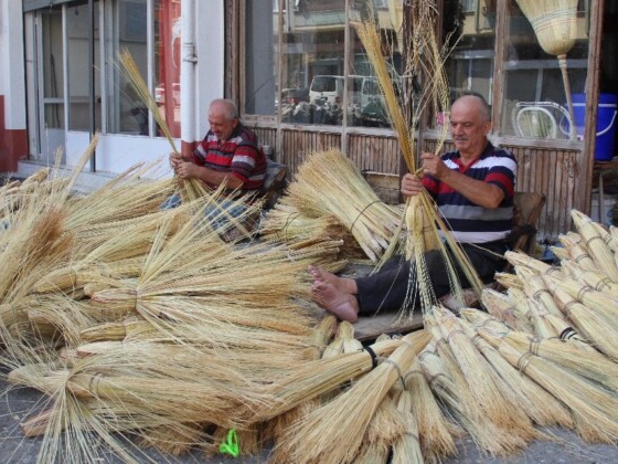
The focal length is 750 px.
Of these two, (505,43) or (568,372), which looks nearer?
(568,372)

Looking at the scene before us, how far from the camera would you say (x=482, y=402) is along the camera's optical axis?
2.34m

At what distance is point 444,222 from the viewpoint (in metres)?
3.53

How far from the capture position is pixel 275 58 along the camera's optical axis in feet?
18.7

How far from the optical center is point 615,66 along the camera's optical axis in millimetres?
8312

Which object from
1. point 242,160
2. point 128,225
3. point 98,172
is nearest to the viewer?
point 128,225

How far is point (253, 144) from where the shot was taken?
486 cm

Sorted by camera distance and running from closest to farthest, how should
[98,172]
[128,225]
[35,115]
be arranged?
[128,225], [98,172], [35,115]

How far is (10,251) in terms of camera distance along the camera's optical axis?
129 inches

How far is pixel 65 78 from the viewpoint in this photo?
28.8 feet

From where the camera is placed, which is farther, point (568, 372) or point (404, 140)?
point (404, 140)

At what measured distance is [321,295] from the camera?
321 cm

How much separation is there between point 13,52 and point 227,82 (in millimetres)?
4131

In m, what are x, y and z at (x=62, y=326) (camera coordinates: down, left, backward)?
(0.37, 0.96, -2.93)

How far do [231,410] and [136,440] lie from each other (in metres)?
0.37

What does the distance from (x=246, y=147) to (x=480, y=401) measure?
9.35ft

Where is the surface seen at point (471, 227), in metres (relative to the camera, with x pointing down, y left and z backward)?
(-0.02, -0.77, -3.51)

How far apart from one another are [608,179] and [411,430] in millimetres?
4684

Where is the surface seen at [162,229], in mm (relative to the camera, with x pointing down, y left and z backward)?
(-13, 675, -3461)

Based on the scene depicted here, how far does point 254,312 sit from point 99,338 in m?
0.57

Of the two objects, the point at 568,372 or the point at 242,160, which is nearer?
the point at 568,372

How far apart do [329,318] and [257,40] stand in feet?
10.7

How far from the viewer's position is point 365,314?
11.1ft
